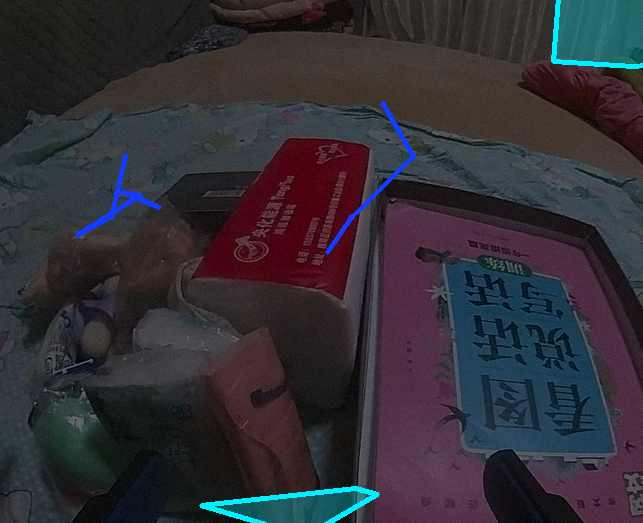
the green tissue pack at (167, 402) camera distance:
12.5 cm.
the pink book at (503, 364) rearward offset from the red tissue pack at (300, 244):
4.4 cm.
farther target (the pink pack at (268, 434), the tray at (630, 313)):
The tray.
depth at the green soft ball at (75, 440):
14.4 cm.
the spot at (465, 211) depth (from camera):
35.1 cm.
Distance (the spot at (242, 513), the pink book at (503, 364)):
18.1 cm.
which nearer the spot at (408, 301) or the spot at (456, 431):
The spot at (456, 431).
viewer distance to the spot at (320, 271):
16.8 cm.
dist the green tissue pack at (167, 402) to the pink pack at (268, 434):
3.8 cm.
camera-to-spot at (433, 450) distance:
18.1 cm.
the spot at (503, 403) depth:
20.4 cm.
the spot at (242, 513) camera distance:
14.2 cm.
